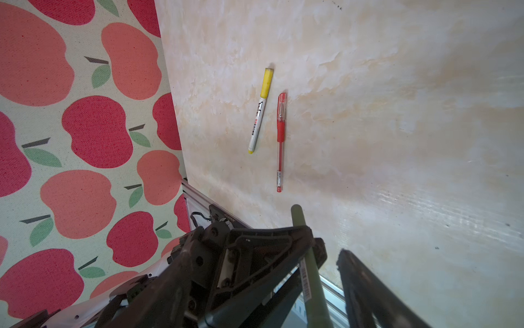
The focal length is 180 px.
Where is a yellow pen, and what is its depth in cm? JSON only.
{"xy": [268, 74], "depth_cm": 26.8}
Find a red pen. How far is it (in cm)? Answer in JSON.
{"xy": [281, 108], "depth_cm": 26.8}
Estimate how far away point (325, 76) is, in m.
0.218
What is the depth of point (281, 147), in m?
0.290
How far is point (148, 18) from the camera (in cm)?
54.0
